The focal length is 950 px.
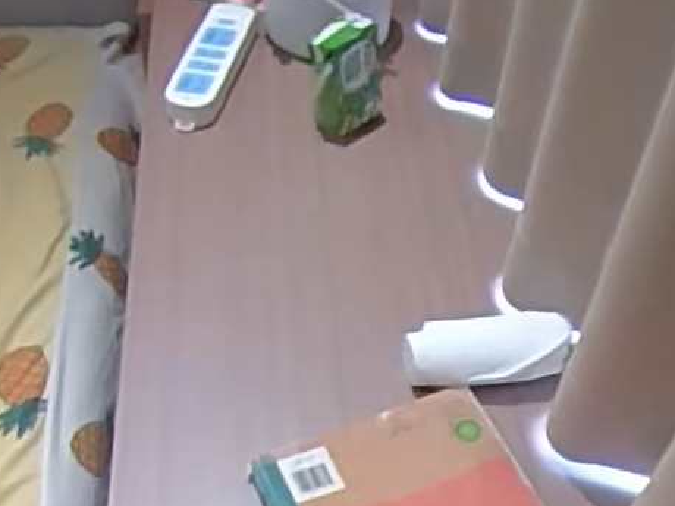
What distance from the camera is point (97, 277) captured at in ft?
4.533

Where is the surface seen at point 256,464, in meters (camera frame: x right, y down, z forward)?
(-0.060, 0.155, 0.696)

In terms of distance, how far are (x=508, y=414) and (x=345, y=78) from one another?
37.5cm

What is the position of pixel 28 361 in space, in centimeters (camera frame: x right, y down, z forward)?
(-40.1, 14.2, 125.6)

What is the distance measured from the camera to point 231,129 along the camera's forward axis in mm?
1233

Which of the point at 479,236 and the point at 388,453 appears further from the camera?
the point at 479,236

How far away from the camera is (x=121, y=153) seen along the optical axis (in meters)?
1.589

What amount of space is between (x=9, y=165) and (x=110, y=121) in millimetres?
201

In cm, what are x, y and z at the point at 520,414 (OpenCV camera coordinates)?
(14.8, 13.1, 76.1)

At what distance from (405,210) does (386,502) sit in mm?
563

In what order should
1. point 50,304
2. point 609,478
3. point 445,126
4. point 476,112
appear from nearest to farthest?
point 609,478 → point 476,112 → point 445,126 → point 50,304

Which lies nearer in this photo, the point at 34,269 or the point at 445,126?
the point at 445,126

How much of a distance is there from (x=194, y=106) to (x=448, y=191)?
1.135ft

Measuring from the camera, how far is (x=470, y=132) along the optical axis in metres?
1.130

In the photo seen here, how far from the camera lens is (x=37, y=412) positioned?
1.201m

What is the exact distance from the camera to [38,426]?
1190mm

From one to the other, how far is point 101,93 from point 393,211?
0.689 metres

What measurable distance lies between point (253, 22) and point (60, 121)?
59.5 cm

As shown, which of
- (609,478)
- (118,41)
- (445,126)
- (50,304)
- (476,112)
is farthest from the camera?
(118,41)

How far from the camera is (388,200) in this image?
1190mm

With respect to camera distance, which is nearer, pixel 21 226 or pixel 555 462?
pixel 555 462

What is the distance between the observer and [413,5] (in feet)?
3.958

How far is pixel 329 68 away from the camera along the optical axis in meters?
0.944
